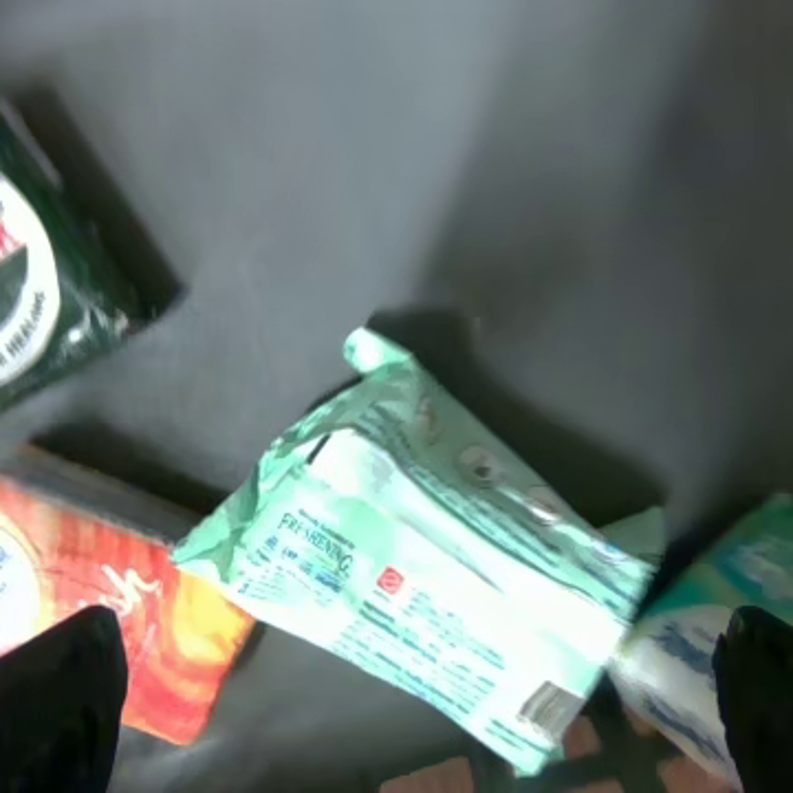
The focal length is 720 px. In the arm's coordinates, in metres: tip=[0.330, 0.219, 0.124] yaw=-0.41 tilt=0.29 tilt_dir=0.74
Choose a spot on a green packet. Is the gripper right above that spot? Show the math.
Green packet: at (393, 542)
Going straight down, the gripper lands at: (374, 490)
Gap right in the picture: about 0.004 m
Gap up in the picture: about -0.012 m
Picture right, in the arm's axes = (cos(yaw), sin(yaw)) = (cos(-0.41), sin(-0.41)) = (0.917, -0.399)
Picture up, in the arm's axes = (-sin(yaw), cos(yaw)) = (0.399, 0.917)
Move = gap right * picture right + gap up * picture up = 0.004 * (0.917, -0.399) + (-0.012) * (0.399, 0.917) = (-0.001, -0.013) m
New position = tip + move = (0.330, 0.219) + (-0.001, -0.013) = (0.329, 0.206) m
Length of the move = sqrt((-0.001)^2 + (-0.013)^2) = 0.013 m
Lined up (within 0.02 m)? 0.013 < 0.02, so yes
